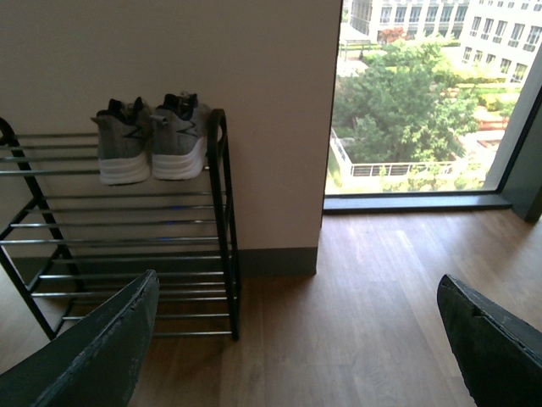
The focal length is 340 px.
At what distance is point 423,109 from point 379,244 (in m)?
0.51

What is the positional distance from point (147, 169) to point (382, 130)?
93.4 centimetres

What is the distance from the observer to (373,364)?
2.690 ft

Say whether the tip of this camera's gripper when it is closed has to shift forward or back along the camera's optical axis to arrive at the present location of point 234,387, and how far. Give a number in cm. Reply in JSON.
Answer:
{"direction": "forward", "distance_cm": 67.6}

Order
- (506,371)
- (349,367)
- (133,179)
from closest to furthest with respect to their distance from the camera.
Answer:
(506,371) → (133,179) → (349,367)

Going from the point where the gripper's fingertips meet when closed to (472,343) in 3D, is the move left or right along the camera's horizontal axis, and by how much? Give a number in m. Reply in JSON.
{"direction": "right", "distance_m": 0.043}

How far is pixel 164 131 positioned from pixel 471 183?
1332 mm

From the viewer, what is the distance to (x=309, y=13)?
0.61 metres

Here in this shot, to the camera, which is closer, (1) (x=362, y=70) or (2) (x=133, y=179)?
(2) (x=133, y=179)

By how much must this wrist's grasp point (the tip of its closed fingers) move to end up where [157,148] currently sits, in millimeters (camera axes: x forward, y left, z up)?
(468, 200, 121)

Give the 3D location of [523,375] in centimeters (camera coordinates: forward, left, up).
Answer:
(7.0, -5.3, -3.5)

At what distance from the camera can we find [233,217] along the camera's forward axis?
81.0cm

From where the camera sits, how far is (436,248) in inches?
46.69

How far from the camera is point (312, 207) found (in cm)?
85.2

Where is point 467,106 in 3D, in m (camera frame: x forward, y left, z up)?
(1.219, -0.717, 0.367)

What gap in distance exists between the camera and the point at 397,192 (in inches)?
55.52

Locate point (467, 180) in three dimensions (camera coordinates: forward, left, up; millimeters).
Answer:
(1401, -819, 113)

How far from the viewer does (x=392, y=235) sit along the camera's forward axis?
1240 mm

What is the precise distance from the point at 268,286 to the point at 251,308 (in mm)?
96

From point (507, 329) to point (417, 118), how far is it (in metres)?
1.30

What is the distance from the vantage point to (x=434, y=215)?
1.34 m

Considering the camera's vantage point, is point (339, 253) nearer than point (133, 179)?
No

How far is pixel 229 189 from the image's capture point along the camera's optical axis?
0.74 metres

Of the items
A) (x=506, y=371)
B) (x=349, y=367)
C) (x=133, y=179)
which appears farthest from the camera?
(x=349, y=367)

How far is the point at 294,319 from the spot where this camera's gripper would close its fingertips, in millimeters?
875

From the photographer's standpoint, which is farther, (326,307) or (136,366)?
(326,307)

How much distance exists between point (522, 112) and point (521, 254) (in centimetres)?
52.2
